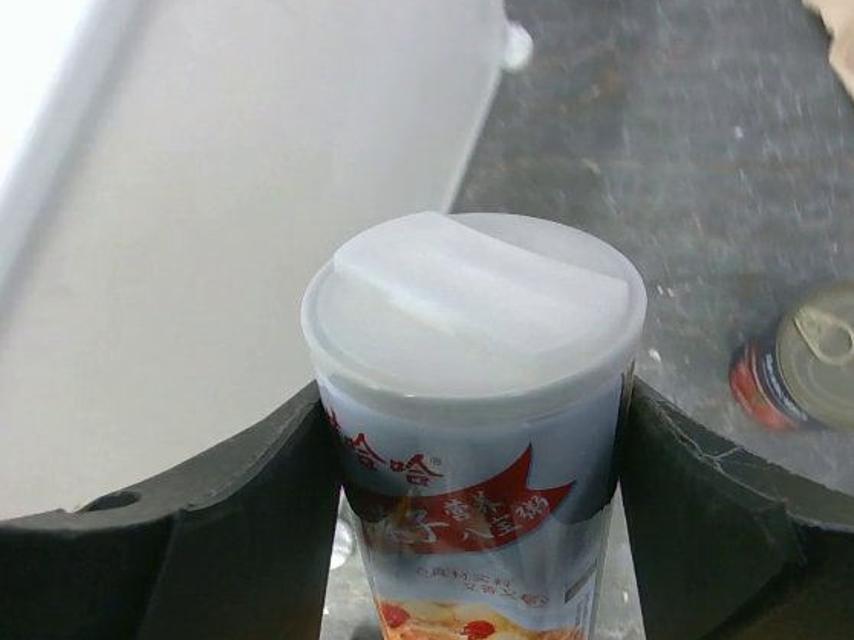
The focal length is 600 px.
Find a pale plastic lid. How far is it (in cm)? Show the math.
Position in the image: (481, 317)
Edge pixels: (302, 319), (643, 319)
Span in the image = 643 - 302 = 341 px
Actual span ≈ 6.3 cm
Distance = focal length · actual span / span in the image = 600 · 6.3 / 341 = 11.1 cm
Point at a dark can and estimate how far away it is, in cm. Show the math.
Position in the image: (848, 359)
Edge pixels: (832, 287), (832, 427)
Span in the image = 427 - 287 = 140 px
Actual span ≈ 7.2 cm
Distance = focal length · actual span / span in the image = 600 · 7.2 / 140 = 30.9 cm
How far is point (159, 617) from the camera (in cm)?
6.1
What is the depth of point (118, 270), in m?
0.180
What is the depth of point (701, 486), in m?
0.087
